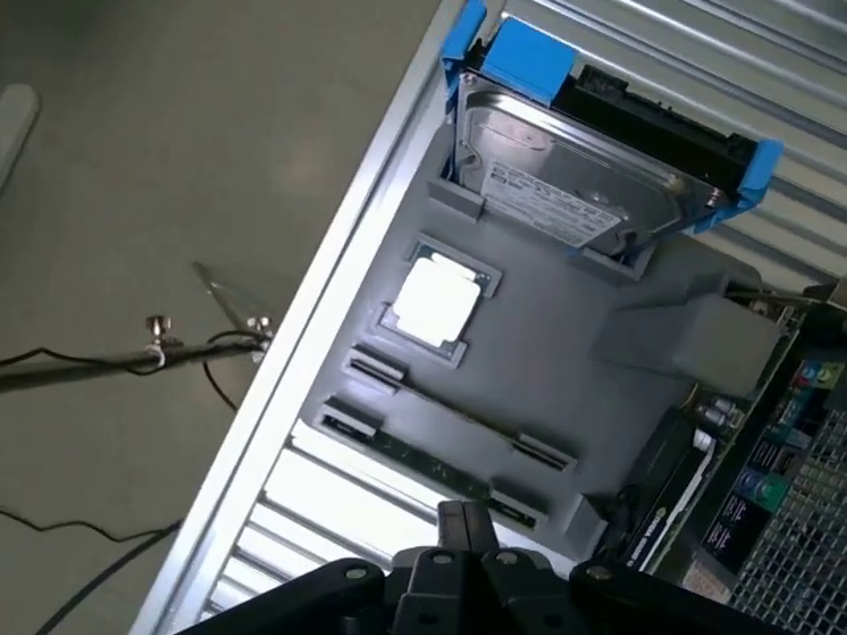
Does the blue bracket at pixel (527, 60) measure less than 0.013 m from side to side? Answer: No.
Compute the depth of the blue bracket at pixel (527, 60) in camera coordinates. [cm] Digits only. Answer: 16.5
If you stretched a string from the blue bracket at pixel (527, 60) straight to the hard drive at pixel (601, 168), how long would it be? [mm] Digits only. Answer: 45
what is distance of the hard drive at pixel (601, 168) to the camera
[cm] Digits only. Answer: 18.1
